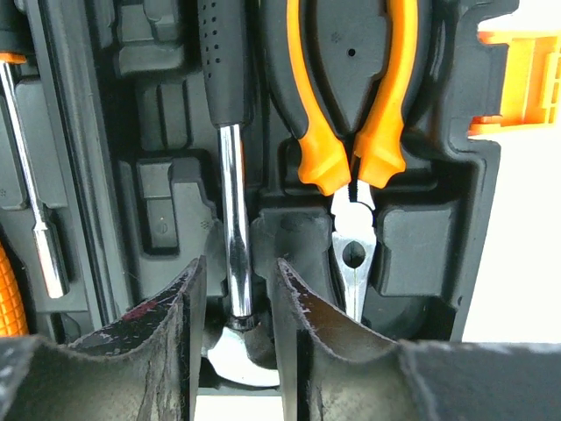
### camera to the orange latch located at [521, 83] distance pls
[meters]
approx. 0.157 meters

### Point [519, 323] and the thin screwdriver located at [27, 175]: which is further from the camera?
point [519, 323]

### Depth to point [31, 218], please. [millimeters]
approx. 158 millimeters

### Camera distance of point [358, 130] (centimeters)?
approx. 14.8 centimeters

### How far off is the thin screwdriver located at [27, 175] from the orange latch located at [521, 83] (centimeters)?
approx. 20.3 centimeters

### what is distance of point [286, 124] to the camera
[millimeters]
approx. 147 millimeters

